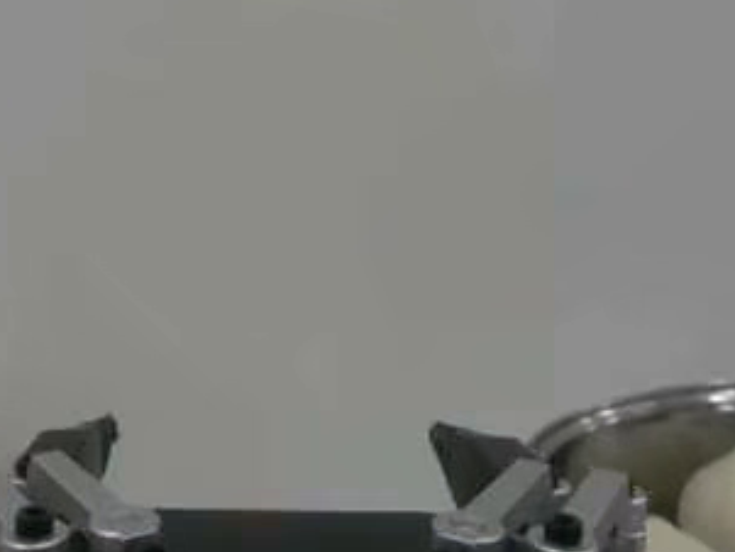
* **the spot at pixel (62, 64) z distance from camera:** 67.8 centimetres
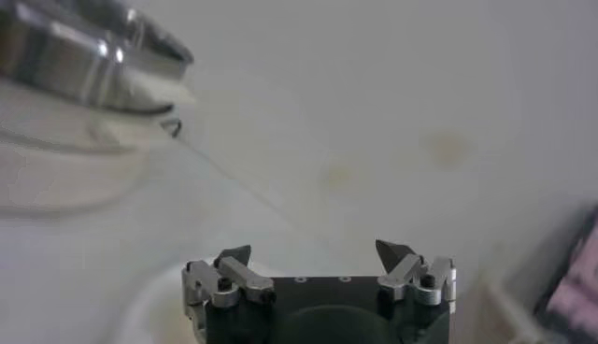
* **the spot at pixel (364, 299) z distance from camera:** 15.2 centimetres
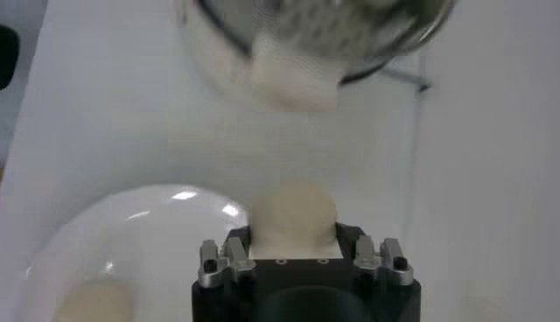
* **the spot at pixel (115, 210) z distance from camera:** 33.9 centimetres
